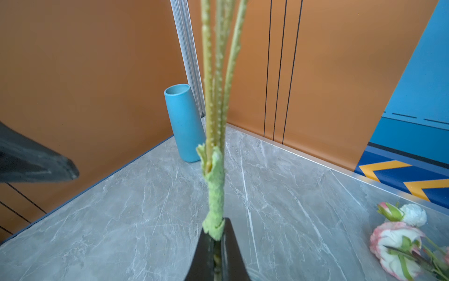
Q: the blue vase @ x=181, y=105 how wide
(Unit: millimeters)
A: 82
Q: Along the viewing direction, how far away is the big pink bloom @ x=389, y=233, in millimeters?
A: 253
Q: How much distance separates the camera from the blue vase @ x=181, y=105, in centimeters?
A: 40.5
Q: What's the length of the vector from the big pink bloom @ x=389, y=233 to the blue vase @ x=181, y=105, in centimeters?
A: 45.5
